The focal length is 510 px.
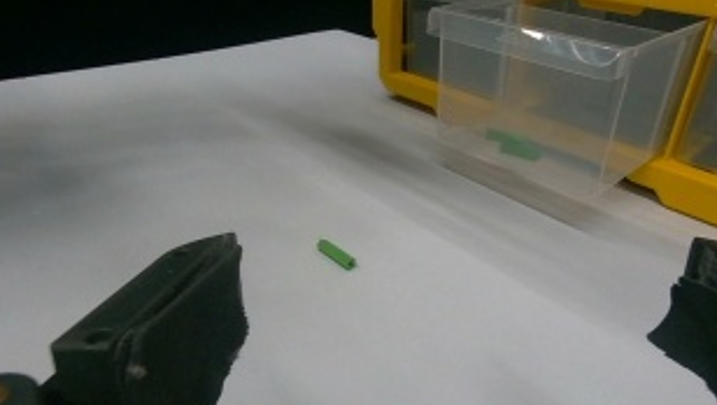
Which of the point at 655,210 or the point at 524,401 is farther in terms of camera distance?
the point at 655,210

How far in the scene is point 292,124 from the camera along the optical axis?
0.421 metres

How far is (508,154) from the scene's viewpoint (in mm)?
291

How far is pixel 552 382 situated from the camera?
0.609 ft

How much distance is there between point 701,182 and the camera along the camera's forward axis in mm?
272

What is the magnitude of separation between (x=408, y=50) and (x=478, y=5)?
0.137 m

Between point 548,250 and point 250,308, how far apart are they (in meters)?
0.154

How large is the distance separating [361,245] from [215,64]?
387 millimetres

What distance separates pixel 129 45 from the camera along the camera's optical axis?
60.7cm

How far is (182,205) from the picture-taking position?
0.313 m

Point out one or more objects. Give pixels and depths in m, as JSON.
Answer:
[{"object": "drawer", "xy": [559, 82], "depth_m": 0.247}]

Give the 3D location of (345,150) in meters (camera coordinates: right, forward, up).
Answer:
(-0.008, 0.378, 0.038)

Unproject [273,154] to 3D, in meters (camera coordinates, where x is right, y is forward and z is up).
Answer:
(-0.059, 0.372, 0.034)

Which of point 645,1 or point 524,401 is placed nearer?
point 524,401

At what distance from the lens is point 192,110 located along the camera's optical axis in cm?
45.1

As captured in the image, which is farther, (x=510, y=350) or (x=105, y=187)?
(x=105, y=187)

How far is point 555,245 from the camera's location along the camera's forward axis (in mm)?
265

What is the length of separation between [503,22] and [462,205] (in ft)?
0.417
